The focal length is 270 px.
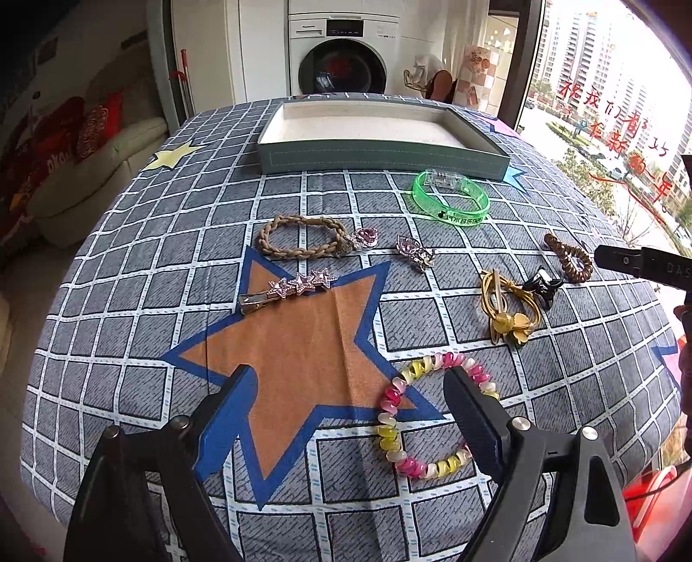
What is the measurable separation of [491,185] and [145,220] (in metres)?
0.387

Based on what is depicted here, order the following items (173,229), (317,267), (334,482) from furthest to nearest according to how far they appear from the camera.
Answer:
(173,229) > (317,267) > (334,482)

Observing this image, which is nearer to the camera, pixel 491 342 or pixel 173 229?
pixel 491 342

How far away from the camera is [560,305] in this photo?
0.546 ft

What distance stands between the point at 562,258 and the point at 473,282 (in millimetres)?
106

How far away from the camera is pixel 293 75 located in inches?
42.45

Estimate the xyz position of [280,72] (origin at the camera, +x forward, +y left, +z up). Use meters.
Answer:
(1.053, 0.377, 1.230)

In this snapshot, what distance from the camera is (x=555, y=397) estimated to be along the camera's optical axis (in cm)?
12.6

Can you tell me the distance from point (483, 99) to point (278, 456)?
1.383m

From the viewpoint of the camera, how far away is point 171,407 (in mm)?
116

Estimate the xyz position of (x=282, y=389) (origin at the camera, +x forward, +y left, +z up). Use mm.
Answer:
(129, 34, -49)

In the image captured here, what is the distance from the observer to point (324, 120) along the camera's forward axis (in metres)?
0.356

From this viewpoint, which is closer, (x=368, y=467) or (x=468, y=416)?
(x=468, y=416)

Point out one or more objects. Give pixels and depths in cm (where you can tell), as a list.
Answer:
- braided tan band (299,238)
- pink-yellow spiral tie (426,415)
- pink crystal charm (412,250): 18.4 cm
- green bangle (452,197)
- brown spiral tie (568,259)
- washing machine (341,47)

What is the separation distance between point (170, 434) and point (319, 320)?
10.5 centimetres

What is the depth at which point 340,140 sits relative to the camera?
22.6 centimetres

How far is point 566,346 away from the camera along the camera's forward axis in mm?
147

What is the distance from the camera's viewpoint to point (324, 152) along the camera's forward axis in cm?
23.8
